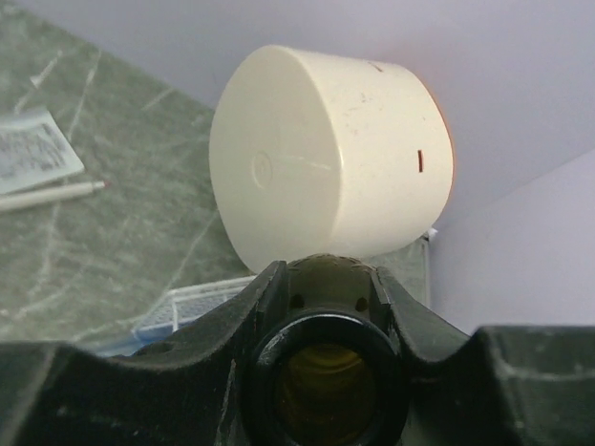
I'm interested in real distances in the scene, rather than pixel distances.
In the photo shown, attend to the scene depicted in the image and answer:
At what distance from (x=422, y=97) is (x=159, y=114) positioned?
1.107ft

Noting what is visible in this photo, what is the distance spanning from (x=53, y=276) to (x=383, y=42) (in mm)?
435

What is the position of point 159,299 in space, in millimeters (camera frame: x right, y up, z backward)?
(-145, -82, -462)

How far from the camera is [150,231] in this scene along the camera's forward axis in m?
0.488

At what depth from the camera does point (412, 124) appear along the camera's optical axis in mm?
405

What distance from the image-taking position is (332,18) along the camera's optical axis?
0.480 metres

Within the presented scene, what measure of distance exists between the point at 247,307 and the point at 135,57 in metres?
0.552

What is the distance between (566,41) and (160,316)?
53.3cm

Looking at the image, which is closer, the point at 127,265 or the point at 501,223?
the point at 127,265

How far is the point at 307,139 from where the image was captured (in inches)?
14.58

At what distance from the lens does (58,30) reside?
0.537m

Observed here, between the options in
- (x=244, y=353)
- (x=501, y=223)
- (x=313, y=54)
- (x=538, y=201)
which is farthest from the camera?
(x=501, y=223)

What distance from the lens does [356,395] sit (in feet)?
0.321

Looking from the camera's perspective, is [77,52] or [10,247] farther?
[77,52]

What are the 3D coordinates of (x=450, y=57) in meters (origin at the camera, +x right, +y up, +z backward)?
(0.190, 0.205, -0.494)

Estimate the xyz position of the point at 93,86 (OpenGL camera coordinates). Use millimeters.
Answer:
(-244, 165, -529)

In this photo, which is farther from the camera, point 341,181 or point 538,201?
point 538,201

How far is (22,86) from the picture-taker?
485 millimetres

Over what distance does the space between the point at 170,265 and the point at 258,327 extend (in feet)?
1.332

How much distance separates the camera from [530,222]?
0.608m

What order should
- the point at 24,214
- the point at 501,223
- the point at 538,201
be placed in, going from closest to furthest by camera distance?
the point at 24,214 → the point at 538,201 → the point at 501,223

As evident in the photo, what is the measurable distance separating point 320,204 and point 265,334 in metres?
0.269

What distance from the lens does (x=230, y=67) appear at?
0.554 meters
